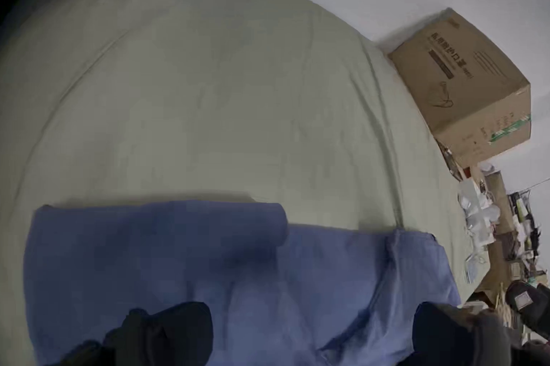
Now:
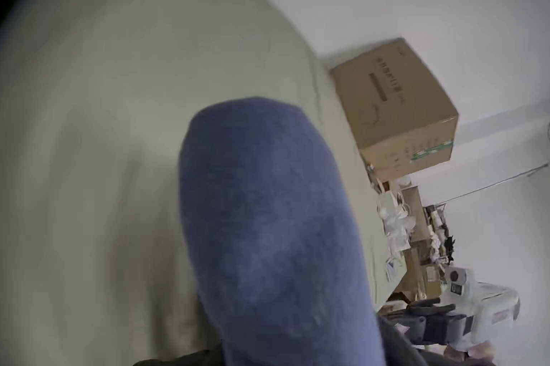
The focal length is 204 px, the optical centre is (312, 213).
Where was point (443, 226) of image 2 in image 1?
[528, 216]
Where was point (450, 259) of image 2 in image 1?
[536, 254]
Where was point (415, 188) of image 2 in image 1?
[498, 174]
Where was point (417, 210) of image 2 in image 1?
[502, 198]
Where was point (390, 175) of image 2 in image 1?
[471, 160]
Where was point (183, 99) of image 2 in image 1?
[214, 104]
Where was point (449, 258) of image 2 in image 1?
[535, 253]
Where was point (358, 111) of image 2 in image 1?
[426, 92]
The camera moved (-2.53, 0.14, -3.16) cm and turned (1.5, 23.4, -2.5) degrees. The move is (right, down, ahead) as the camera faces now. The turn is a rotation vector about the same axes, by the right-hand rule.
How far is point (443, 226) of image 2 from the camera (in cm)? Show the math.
In image 1: (528, 216)
Lens distortion: too large to triangulate
Depth by eye ≈ 252.6 cm
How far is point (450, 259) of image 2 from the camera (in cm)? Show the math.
In image 1: (536, 254)
Lens distortion: too large to triangulate
Depth by eye ≈ 231.6 cm
